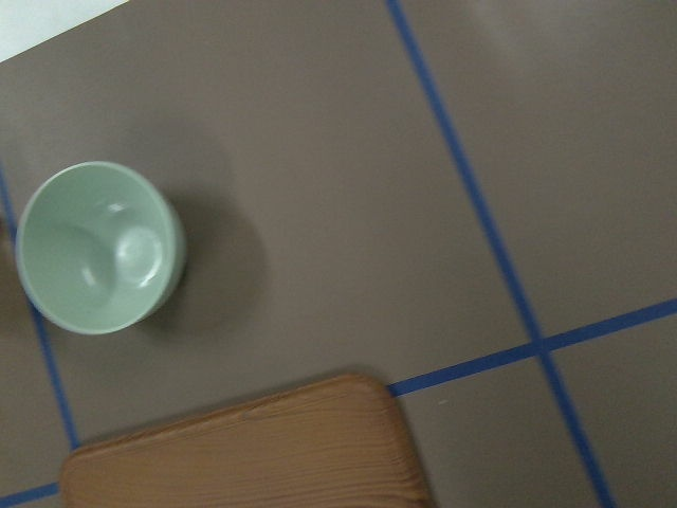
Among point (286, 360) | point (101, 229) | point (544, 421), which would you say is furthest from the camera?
point (101, 229)

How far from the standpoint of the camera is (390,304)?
0.387 metres

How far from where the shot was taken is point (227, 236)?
16.51 inches

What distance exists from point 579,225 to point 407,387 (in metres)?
0.176

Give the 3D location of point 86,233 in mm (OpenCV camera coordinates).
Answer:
(-222, -21, 432)

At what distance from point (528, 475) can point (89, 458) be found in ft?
1.166

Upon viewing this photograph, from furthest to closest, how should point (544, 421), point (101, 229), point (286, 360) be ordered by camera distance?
point (101, 229) > point (286, 360) > point (544, 421)

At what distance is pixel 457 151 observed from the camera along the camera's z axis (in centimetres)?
38.6

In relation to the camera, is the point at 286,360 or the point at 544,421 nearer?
the point at 544,421

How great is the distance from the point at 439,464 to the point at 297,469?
10.9cm

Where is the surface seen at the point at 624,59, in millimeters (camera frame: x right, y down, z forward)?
(214, -147, 366)

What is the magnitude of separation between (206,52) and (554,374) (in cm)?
39.2

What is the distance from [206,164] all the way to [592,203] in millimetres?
312

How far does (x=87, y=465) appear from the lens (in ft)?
1.369

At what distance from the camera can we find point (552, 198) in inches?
14.50

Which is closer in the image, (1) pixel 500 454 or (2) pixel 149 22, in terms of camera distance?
(1) pixel 500 454

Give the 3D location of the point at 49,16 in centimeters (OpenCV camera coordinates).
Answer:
(-28.1, -23.3, 47.5)

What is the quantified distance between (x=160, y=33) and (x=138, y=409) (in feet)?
1.104

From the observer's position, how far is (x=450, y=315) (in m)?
0.377

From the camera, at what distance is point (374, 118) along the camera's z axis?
1.318 feet

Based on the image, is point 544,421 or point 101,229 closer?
point 544,421

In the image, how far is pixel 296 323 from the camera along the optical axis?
1.317 ft

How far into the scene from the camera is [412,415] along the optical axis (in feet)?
1.239
